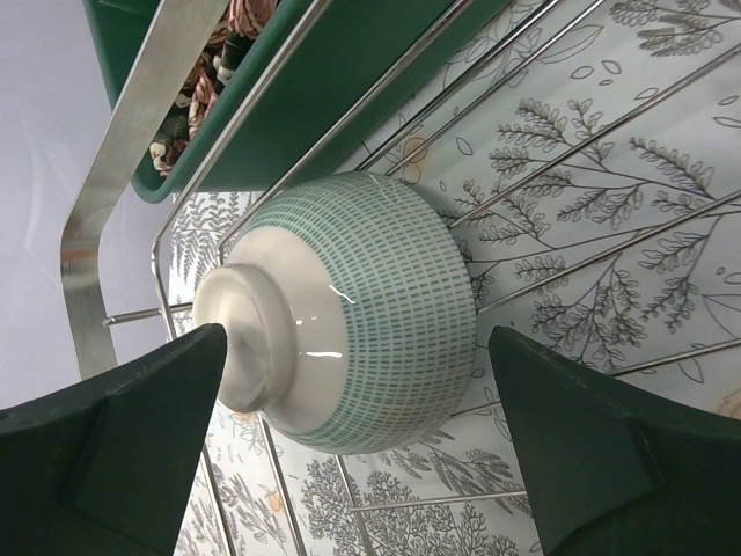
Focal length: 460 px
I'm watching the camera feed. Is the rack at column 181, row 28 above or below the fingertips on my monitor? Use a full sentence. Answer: The rack at column 181, row 28 appears above the fingertips in the photo.
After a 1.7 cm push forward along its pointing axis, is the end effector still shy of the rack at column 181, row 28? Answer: Yes.
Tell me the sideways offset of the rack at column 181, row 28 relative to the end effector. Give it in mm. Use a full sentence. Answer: In the left-right direction, the rack at column 181, row 28 is displaced from the claw by 40 mm left.
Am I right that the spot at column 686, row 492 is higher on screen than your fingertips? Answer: No.
